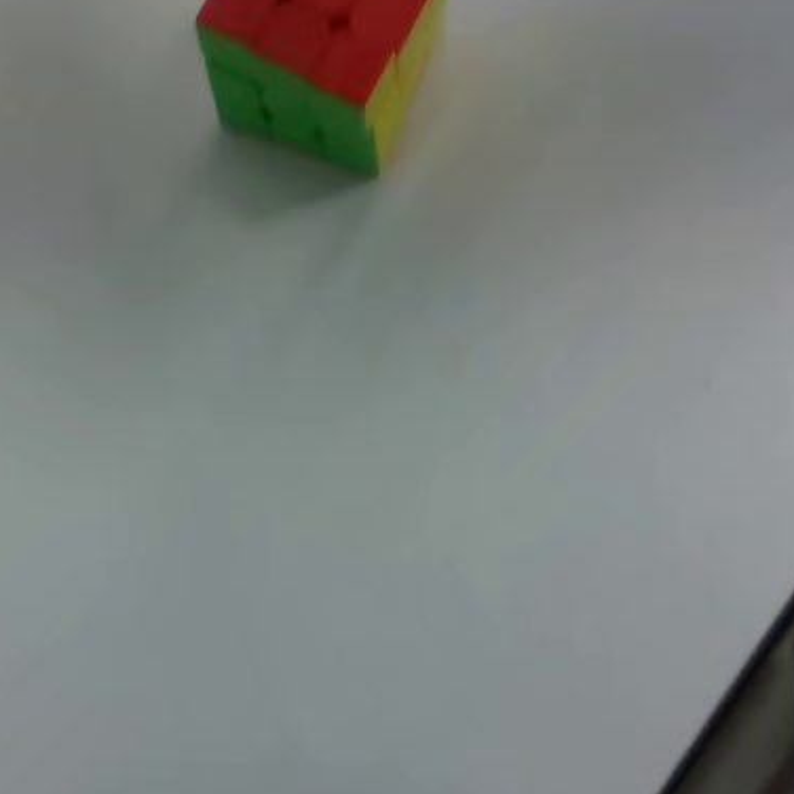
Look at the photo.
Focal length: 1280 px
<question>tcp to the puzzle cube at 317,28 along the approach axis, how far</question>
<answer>It's 27.7 centimeters.</answer>
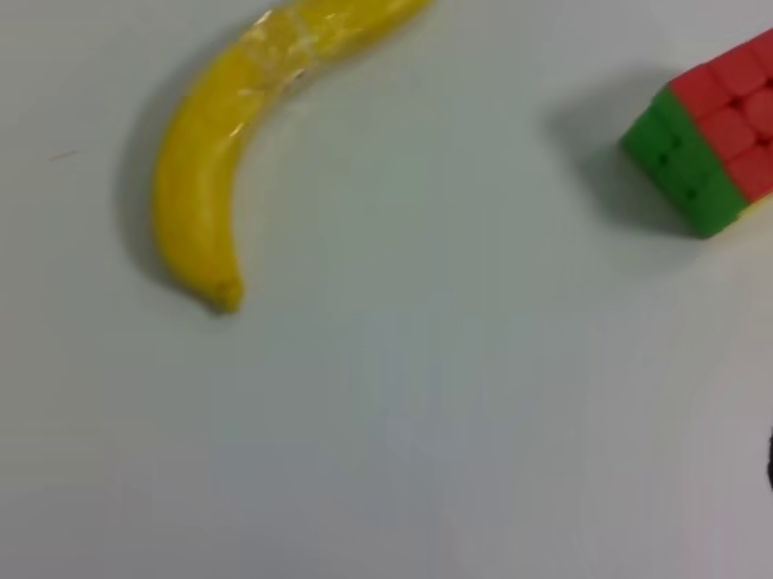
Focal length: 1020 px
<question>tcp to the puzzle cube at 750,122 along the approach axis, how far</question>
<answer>It's 26.2 centimeters.</answer>
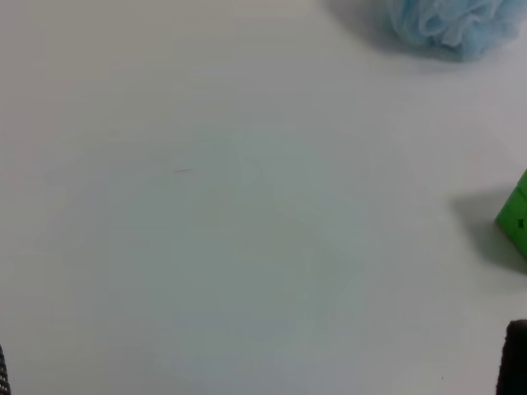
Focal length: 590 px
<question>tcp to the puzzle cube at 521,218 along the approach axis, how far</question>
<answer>It's 28.1 centimeters.</answer>
